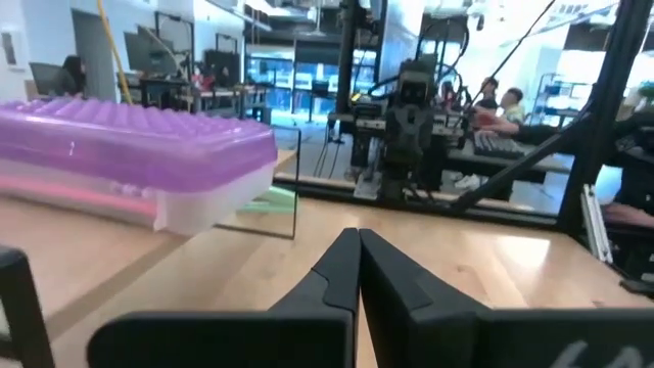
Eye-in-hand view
Prompt: What distance is the point at column 429, row 288 from the camera at (centimetres)? A rough figure will do. Digits only.
Response: 7

Prompt: what's the real distance the point at column 497, row 239 to the point at column 66, row 50
Use centimetres. A rough figure will do. Digits only.
Response: 564

Prompt: Pick the farther one: the point at column 81, row 209 or the point at column 78, row 16.
Response: point at column 78, row 16

